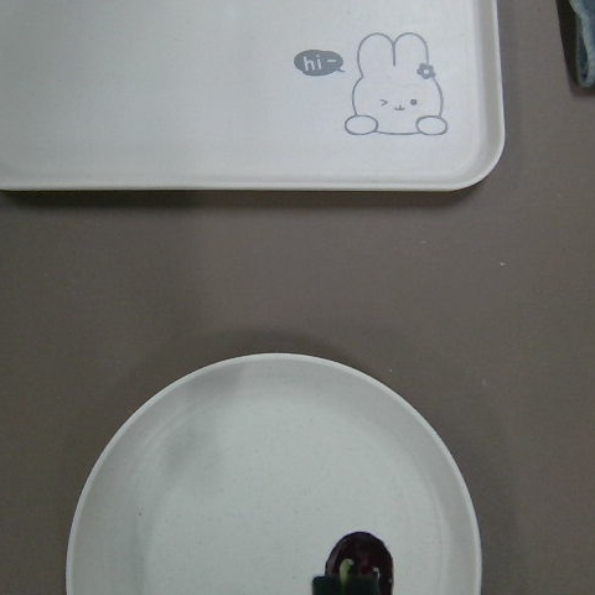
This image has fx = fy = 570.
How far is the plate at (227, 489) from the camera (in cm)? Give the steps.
Physical size ≈ 17.9 cm
Opposite edges: (91, 474), (459, 474)
Size in the image = 459 − 91 = 368 px
Depth = focal length × physical size / size in the image = 570 × 17.9 / 368 = 27.7 cm
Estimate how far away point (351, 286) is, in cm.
32.0
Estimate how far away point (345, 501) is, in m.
0.301
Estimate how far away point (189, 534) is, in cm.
29.5
